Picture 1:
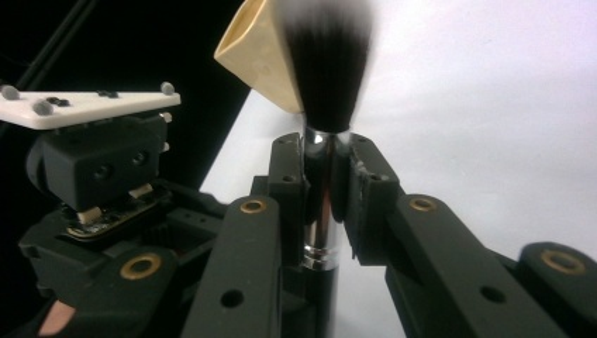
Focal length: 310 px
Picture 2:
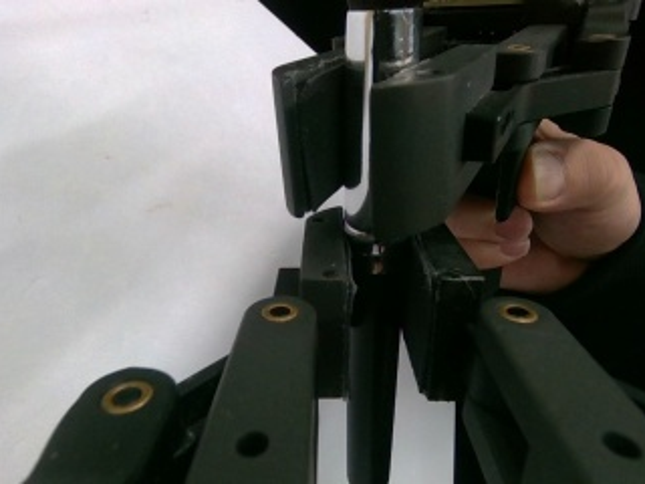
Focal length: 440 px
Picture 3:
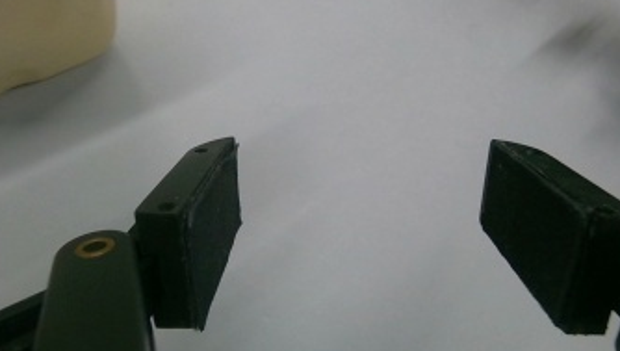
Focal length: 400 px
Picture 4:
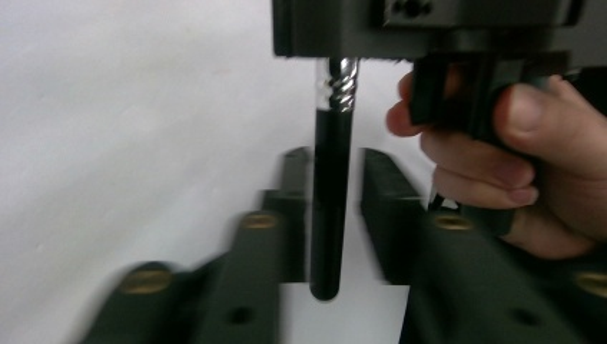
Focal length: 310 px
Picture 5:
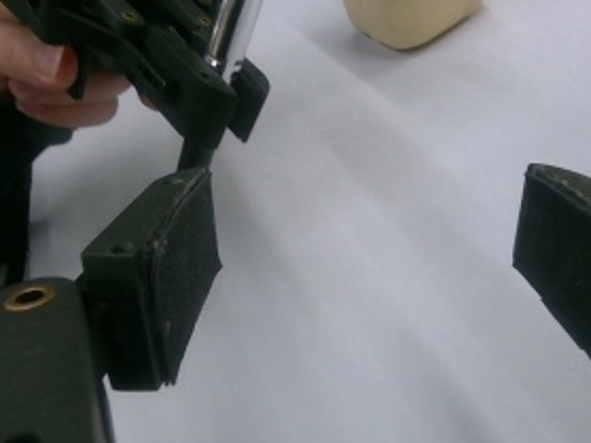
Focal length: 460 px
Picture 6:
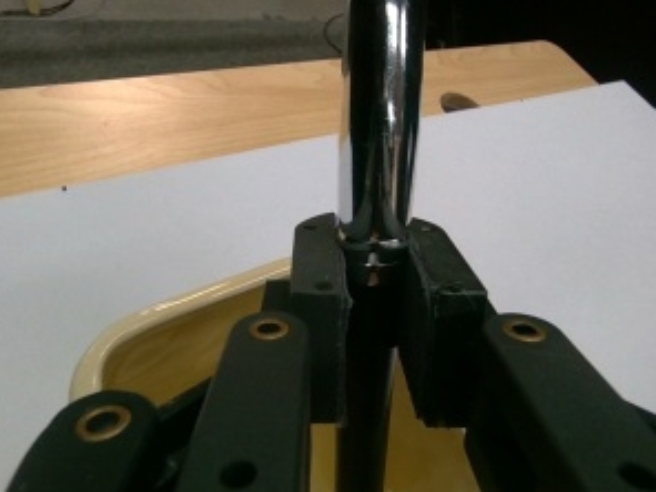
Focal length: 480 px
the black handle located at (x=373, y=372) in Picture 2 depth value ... 99 mm.
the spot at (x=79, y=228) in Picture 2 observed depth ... 176 mm.
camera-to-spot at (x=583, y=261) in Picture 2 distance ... 207 mm.
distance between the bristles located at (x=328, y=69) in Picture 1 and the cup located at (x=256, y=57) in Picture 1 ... 207 mm.
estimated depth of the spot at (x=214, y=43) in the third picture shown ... 209 mm.
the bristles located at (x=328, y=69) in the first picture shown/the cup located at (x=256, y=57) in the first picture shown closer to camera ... The bristles.
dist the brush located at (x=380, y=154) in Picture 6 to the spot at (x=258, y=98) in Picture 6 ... 308 mm.
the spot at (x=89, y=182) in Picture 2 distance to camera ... 192 mm.
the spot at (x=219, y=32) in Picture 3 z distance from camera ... 213 mm.
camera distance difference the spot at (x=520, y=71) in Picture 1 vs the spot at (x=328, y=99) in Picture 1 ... 95 mm.
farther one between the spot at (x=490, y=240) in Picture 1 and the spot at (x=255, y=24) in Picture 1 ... The spot at (x=255, y=24) in Picture 1.
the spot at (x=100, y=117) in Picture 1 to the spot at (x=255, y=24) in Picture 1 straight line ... 165 mm.
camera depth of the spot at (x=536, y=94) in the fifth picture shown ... 245 mm.
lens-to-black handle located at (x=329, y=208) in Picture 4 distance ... 90 mm.
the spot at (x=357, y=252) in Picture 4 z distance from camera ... 209 mm.
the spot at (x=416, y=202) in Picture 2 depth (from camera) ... 79 mm.
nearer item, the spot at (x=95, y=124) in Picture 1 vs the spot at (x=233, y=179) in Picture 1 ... The spot at (x=95, y=124) in Picture 1.
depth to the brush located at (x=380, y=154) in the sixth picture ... 90 mm.
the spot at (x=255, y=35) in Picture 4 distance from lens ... 239 mm.
